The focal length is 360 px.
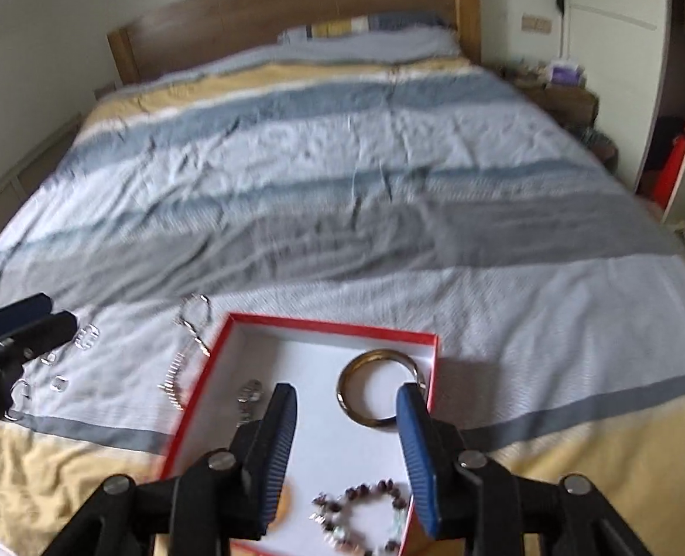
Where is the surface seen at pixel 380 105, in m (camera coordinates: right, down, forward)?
(0.093, -0.435, 0.830)

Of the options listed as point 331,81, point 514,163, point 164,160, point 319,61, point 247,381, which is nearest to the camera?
point 247,381

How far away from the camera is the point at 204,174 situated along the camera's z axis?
0.683m

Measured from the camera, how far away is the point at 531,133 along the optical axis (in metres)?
0.638

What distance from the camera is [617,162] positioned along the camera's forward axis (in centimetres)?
113.7

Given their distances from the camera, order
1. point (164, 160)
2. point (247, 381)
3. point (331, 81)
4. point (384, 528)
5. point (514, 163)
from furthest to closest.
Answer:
point (331, 81)
point (164, 160)
point (514, 163)
point (247, 381)
point (384, 528)

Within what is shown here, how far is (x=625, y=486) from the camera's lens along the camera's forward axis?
0.617ft

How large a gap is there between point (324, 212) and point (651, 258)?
47.7 centimetres

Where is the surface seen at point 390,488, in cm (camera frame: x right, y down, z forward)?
(3.7, 16.2, 24.2)

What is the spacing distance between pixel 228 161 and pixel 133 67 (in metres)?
1.443

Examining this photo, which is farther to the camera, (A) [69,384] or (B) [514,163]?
(B) [514,163]

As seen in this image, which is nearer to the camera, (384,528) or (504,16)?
(384,528)

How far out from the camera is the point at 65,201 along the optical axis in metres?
0.780

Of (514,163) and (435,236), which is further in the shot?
(514,163)

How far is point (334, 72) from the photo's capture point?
112.5 centimetres

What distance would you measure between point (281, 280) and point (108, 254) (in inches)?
13.94

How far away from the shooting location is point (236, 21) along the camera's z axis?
4.382 ft

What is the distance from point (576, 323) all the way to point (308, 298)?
0.952 ft

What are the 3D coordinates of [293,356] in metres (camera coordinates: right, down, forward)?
(-0.048, 0.075, 0.341)

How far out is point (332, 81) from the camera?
106.3 cm

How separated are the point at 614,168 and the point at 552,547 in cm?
166.1

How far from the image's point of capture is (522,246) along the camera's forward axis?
40.6cm

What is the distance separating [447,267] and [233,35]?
1.649m
